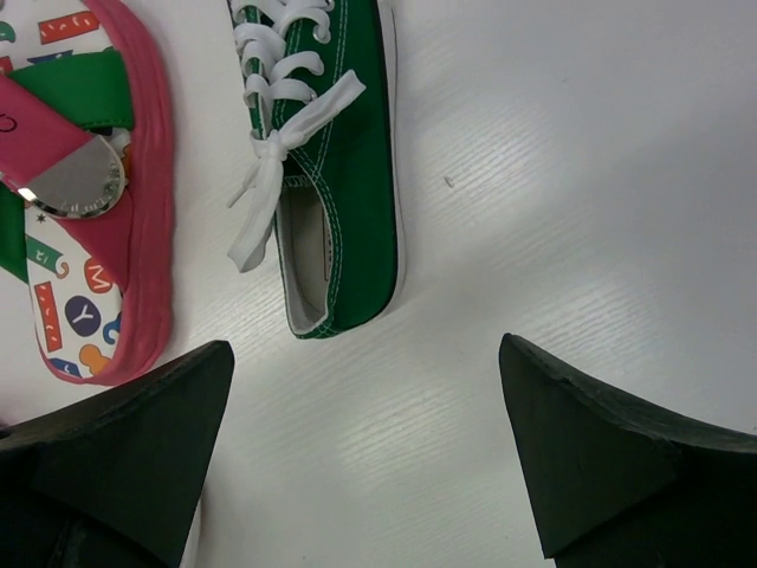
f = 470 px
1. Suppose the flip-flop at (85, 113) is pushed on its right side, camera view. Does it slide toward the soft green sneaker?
No.
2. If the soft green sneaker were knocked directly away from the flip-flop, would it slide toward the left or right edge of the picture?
Right.
